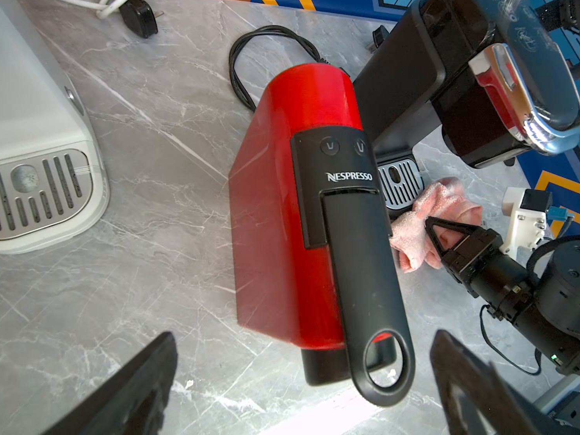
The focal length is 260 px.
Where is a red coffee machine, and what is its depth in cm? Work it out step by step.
Pixel: (318, 289)
Edges: (275, 77), (334, 380)
Size in the image = sqrt((334 - 275)^2 + (380 - 77)^2) = 309 px
Real size ≈ 19.5 cm
Distance from the camera = focal length * real size / size in the image = 260 * 19.5 / 309 = 16.4 cm
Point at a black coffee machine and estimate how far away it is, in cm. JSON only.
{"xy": [468, 68], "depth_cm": 24.8}
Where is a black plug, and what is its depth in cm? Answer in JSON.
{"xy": [136, 11], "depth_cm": 33.4}
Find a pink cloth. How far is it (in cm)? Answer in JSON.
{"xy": [443, 201], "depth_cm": 38.5}
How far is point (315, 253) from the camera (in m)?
0.16
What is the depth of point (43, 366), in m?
0.23
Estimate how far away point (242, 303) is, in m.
0.28
